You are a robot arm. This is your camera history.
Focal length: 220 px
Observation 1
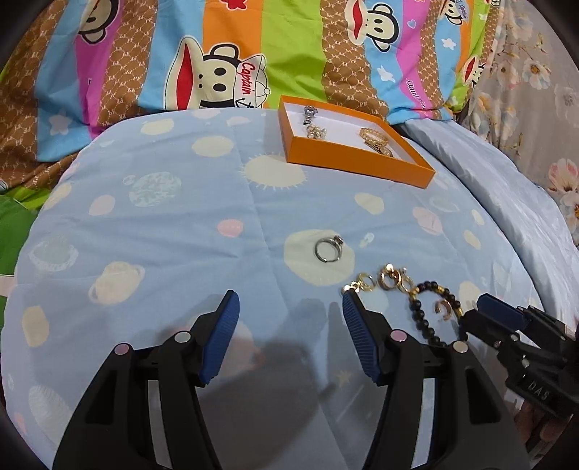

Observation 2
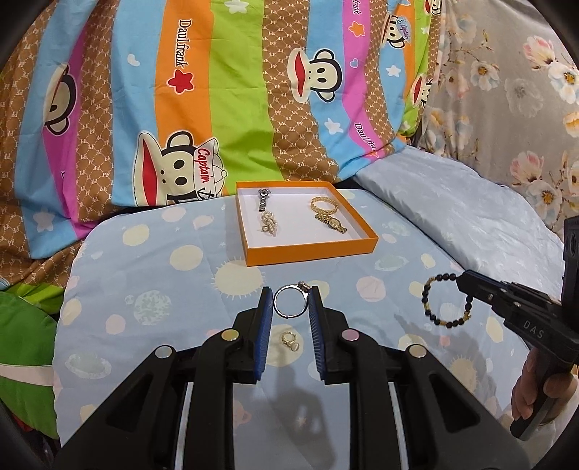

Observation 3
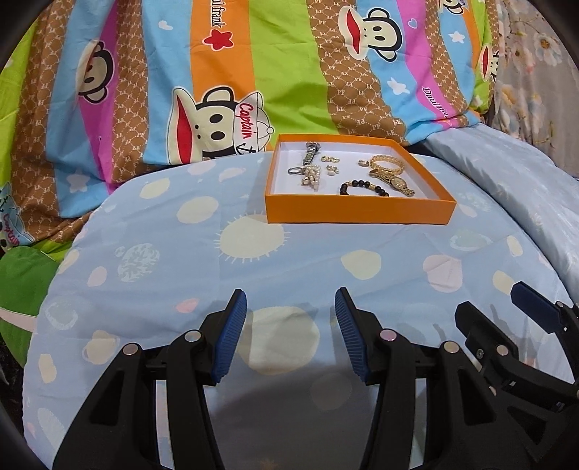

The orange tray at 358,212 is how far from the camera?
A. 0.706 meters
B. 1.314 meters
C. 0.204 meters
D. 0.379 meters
C. 0.204 meters

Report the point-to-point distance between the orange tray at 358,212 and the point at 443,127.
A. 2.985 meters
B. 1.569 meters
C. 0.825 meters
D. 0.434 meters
D. 0.434 meters

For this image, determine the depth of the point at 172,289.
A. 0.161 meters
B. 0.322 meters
A. 0.161 meters

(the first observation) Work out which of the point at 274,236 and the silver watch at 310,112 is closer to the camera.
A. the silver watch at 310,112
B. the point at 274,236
B. the point at 274,236

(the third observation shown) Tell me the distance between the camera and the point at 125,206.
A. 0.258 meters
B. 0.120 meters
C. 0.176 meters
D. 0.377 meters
A. 0.258 meters

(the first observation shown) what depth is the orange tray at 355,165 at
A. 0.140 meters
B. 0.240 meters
B. 0.240 meters

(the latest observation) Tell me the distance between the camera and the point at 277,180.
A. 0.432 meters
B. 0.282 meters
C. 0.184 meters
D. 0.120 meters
B. 0.282 meters

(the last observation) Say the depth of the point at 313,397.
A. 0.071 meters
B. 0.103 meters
B. 0.103 meters

